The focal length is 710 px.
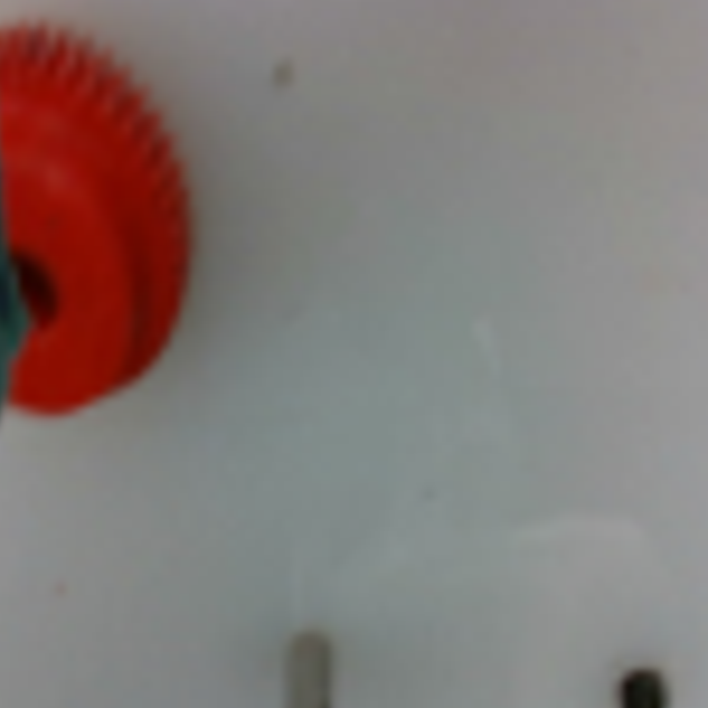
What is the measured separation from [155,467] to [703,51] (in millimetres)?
254

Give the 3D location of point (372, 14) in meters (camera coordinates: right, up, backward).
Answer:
(0.006, 0.110, -0.215)

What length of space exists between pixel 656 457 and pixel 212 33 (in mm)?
224

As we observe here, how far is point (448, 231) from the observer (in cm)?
23.7

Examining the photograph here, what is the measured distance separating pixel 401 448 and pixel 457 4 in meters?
0.16

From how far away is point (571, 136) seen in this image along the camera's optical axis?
22.2 cm

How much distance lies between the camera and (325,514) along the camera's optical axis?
0.28 metres

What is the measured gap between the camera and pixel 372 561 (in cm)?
28.4

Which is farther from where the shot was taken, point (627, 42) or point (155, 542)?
point (155, 542)

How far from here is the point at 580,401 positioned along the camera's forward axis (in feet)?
0.83

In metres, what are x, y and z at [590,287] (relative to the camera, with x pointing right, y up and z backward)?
(0.082, 0.023, -0.238)

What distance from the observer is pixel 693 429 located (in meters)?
0.25

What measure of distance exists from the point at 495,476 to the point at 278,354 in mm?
95

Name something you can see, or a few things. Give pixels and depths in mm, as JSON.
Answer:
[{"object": "small grey stub", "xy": [306, 684], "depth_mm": 285}]

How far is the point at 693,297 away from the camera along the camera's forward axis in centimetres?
23.6

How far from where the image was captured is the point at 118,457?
11.03 inches
